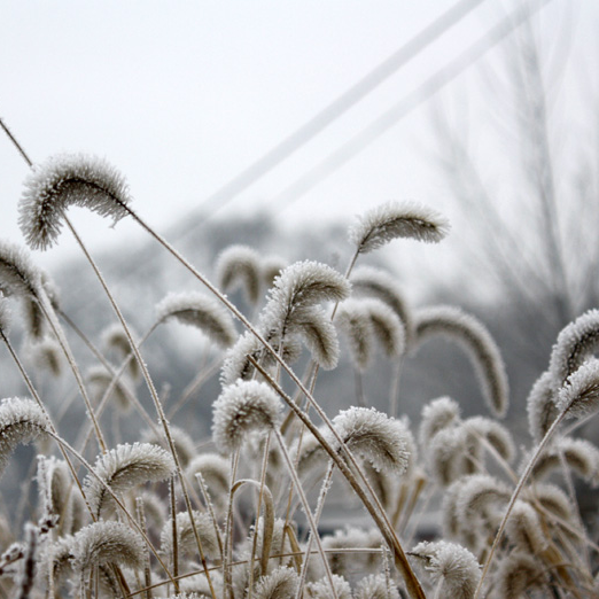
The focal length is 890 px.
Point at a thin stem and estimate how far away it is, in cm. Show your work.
Location: (308, 516)
Opposite edges: (277, 428), (333, 593)
Size in pixels = √((333 - 277)² + (593 - 428)²) = 174 px
True size ≈ 7.5 cm
Depth = focal length × true size / size in pixels = 890 × 7.5 / 174 = 38.4 cm
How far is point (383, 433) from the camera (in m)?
0.38
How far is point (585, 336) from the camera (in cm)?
43.7
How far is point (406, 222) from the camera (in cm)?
41.6
